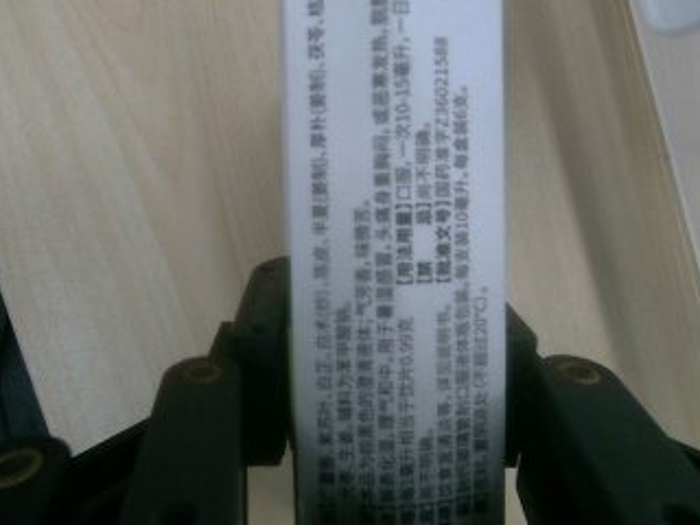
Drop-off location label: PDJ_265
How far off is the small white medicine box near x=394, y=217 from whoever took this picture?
~2.6in

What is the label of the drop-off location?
PDJ_265

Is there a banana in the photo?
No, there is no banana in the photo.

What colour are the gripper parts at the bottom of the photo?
The gripper parts are black.

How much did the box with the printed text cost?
I can't tell the price of the box from this photo.

